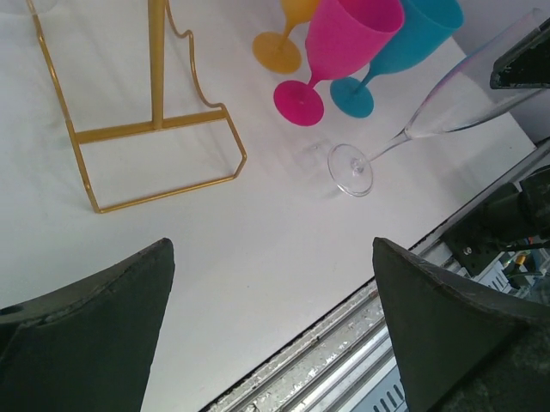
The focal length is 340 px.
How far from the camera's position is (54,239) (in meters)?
0.303

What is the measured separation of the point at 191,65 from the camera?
41.7 centimetres

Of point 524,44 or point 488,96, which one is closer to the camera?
point 524,44

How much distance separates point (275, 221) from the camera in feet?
1.268

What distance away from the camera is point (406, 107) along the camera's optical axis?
21.24 inches

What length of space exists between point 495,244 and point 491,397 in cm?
48.5

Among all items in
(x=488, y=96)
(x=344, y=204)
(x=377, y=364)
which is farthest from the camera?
(x=344, y=204)

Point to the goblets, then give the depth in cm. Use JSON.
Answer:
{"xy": [352, 35], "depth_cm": 31.3}

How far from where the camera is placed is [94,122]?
0.354 meters

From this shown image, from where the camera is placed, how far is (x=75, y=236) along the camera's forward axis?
12.18 inches

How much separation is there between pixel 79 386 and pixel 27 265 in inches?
10.71

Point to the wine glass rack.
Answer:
[156, 69]

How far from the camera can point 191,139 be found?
15.21 inches

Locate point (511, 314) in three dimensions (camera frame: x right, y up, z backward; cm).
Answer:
(4.7, -2.2, -6.6)

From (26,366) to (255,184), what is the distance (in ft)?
1.112

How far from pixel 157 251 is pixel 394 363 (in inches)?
13.52

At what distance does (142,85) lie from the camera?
38.9 centimetres

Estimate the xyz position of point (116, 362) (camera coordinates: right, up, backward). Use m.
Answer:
(-0.046, -0.045, -0.095)

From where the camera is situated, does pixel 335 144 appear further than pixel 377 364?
Yes
